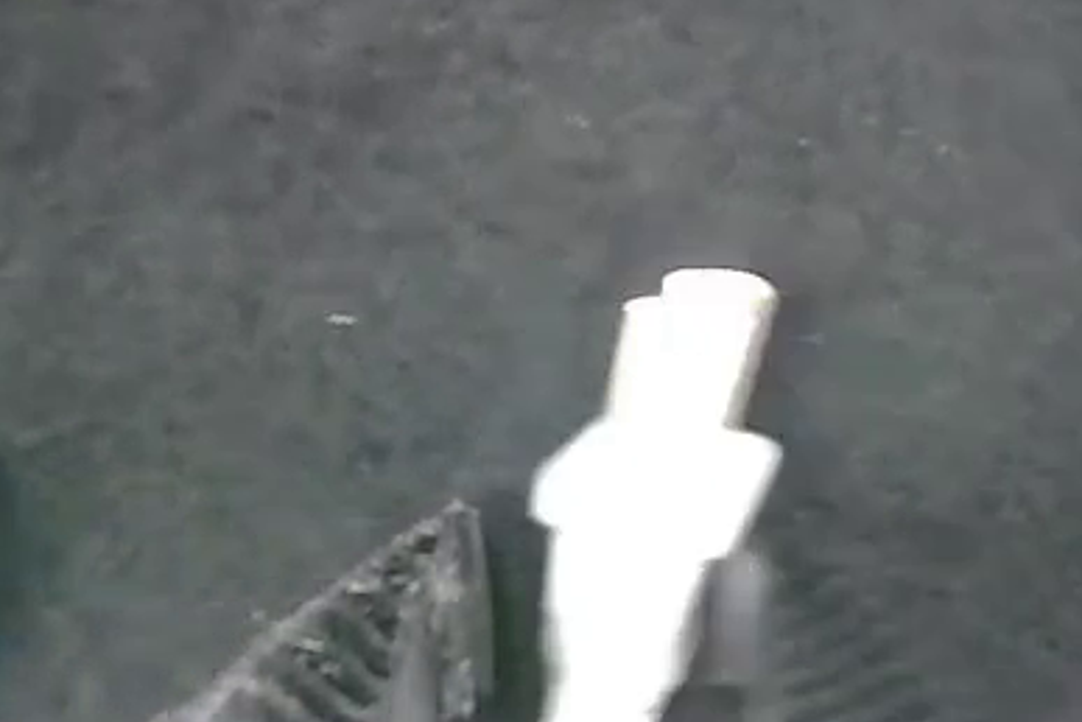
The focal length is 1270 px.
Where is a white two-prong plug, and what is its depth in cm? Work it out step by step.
Position in the image: (655, 491)
Edges: (533, 502), (704, 579)
Size in pixels = sqrt((704 - 533)**2 + (579 - 502)**2) = 188 px
Actual size ~ 1.8 cm
Depth = focal length * actual size / size in pixels = 1270 * 1.8 / 188 = 12.2 cm
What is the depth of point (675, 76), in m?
0.116
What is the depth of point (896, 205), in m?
0.119
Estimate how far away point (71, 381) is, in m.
0.116
